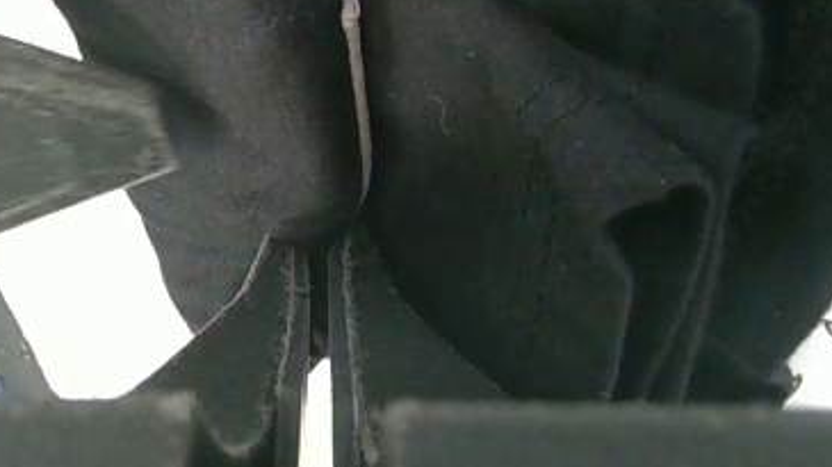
How far from the tips of my gripper is the underwear at column 630, row 5? Roughly is fine. Answer in a sentence.

The gap between the jaw tips and the underwear at column 630, row 5 is about 71 mm.

